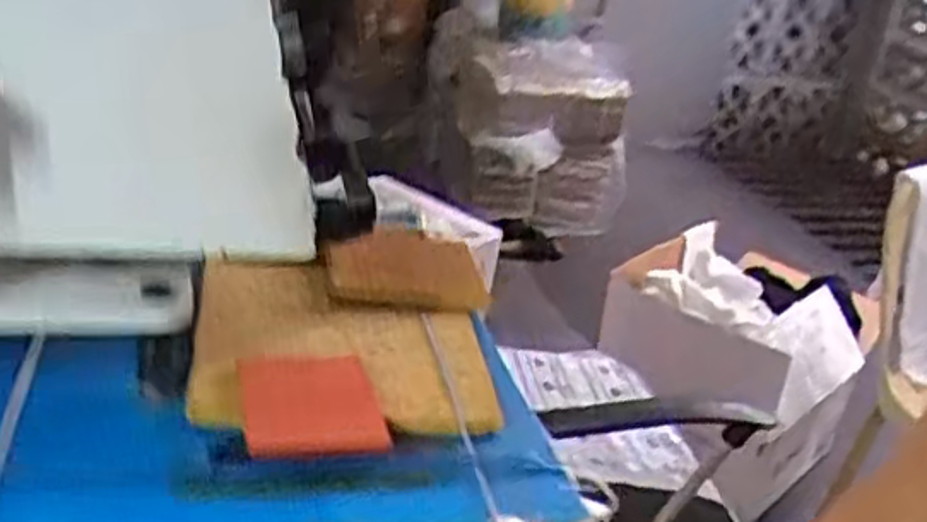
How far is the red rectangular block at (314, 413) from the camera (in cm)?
57.3
